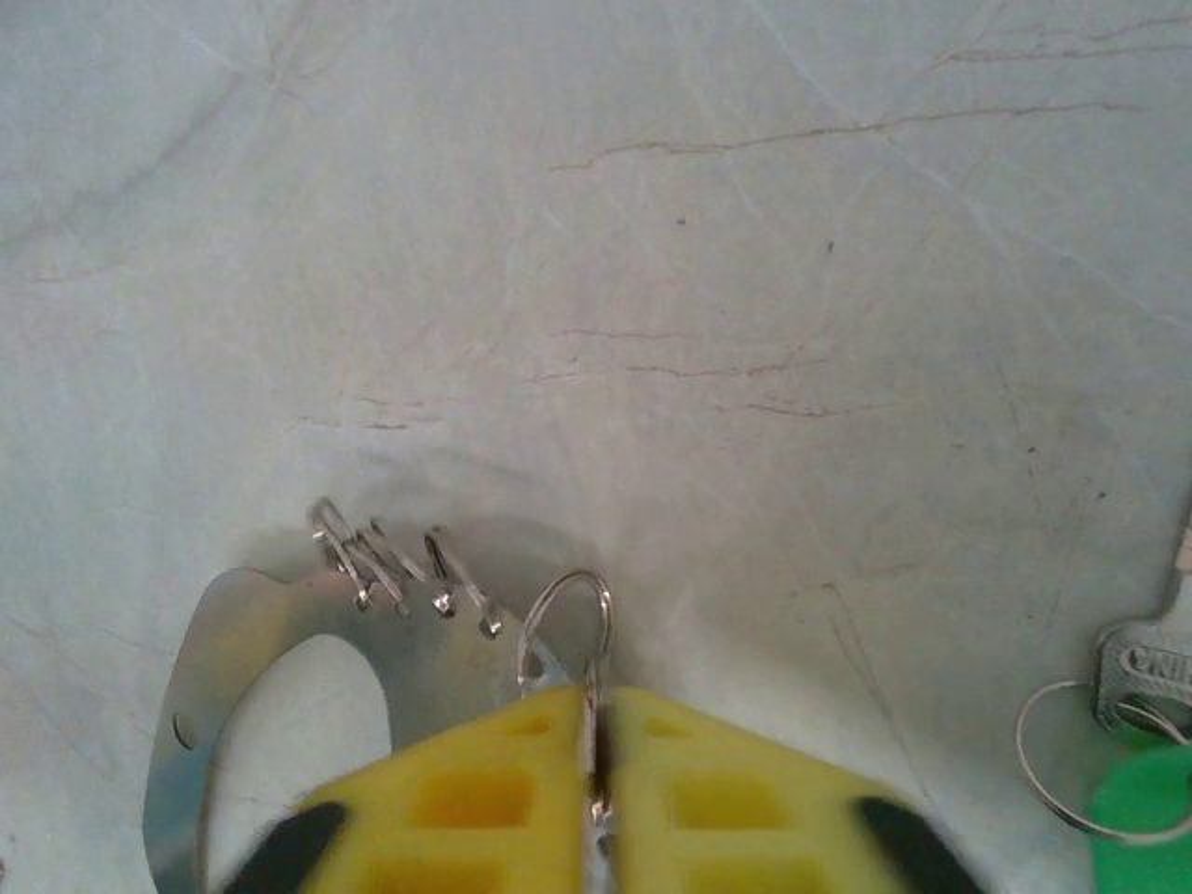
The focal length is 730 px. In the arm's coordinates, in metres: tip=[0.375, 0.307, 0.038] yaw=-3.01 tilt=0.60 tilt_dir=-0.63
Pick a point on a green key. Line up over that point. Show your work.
Green key: at (1142, 796)
Spot straight below the gripper: (663, 669)
Gap right in the picture ≈ 0.059 m
Gap up in the picture ≈ -0.003 m
Picture right, in the arm's axes = (cos(yaw), sin(yaw)) = (cos(-3.01), sin(-3.01)) = (-0.991, -0.131)
Picture up, in the arm's axes = (-sin(yaw), cos(yaw)) = (0.131, -0.991)
Move = gap right · picture right + gap up · picture up = 0.059 · (-0.991, -0.131) + (-0.003) · (0.131, -0.991) = (-0.059, -0.005) m
Goal = tip + move = (0.375, 0.307) + (-0.059, -0.005) = (0.316, 0.302) m
Length of the move = √((-0.059)² + (-0.005)²) = 0.059 m
Already lined up (within 0.02 m)? 0.059 ≥ 0.02, so no
